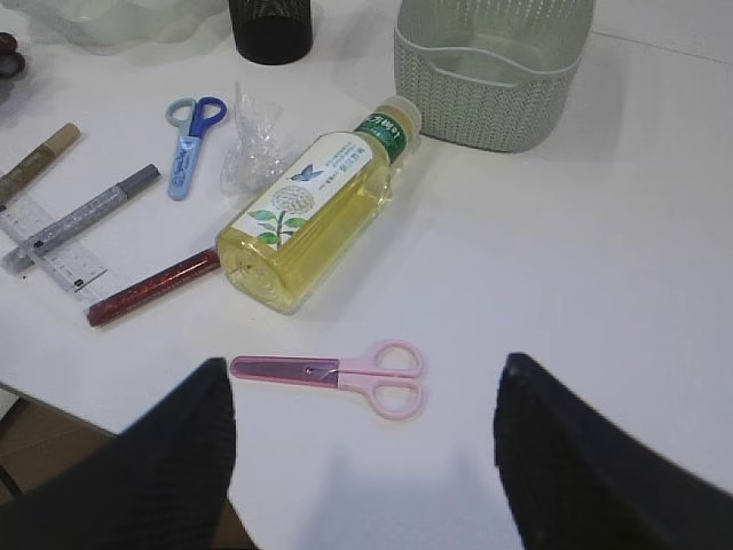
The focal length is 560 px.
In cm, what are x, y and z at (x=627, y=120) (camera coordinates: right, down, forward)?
(24.2, -12.4, 53.1)

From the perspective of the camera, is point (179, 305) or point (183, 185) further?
point (183, 185)

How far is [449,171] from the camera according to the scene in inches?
19.07

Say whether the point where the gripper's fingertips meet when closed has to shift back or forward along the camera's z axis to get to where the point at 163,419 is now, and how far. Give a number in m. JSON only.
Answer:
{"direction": "back", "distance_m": 0.031}

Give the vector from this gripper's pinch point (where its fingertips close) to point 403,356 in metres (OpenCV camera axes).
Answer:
(0.024, 0.044, 0.254)

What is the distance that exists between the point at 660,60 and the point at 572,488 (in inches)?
24.59

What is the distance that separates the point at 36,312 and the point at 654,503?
41.1 centimetres

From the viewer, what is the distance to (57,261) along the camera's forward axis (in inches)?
15.80

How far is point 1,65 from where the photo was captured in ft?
1.685

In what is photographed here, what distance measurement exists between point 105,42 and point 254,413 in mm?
428

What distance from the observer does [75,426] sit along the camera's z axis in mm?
366

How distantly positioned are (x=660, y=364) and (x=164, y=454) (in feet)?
1.234

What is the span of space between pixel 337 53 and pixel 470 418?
1.309 ft

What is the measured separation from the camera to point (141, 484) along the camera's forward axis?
7.3 cm

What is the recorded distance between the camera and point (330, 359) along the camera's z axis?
368 mm

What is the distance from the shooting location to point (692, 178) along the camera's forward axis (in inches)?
19.22

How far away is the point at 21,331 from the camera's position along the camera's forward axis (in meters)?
0.376

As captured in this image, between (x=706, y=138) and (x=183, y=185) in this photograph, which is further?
(x=706, y=138)

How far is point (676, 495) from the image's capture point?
0.070 meters

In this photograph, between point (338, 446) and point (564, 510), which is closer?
point (564, 510)

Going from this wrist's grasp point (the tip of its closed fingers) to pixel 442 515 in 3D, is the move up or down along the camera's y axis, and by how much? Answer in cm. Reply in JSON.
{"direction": "down", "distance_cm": 12.1}

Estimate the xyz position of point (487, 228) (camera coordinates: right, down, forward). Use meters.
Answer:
(0.094, -0.020, 0.446)

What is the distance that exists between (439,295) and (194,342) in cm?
17.3

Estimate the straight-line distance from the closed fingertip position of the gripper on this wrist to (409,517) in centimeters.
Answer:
23.1

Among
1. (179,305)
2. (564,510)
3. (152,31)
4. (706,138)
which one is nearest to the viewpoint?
(564,510)

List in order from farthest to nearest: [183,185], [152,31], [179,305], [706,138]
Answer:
[152,31] > [706,138] > [183,185] > [179,305]

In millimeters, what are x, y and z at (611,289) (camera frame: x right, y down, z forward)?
(178, 26, 415)
